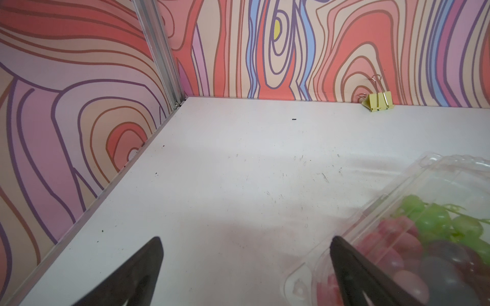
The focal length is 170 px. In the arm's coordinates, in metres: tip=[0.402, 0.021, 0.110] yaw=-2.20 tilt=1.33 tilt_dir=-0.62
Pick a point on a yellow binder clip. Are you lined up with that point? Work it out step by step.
Yellow binder clip: at (370, 102)
Spot straight below the gripper: (249, 294)
Error right in the picture ≈ 0.255 m
Error up in the picture ≈ 0.287 m
Picture right, in the arm's axes = (cos(yaw), sin(yaw)) = (cos(-2.20), sin(-2.20)) = (-0.589, -0.808)
Picture up, in the arm's axes = (-sin(yaw), cos(yaw)) = (0.808, -0.589)
Move = error right * picture right + error up * picture up = 0.255 * (-0.589, -0.808) + 0.287 * (0.808, -0.589) = (0.082, -0.375) m
Goal = tip + move = (0.402, 0.021) + (0.082, -0.375) = (0.484, -0.354) m
Distance to move = sqrt(0.082^2 + (-0.375)^2) = 0.384 m
Lined up (within 0.02 m)? 0.384 >= 0.02, so no
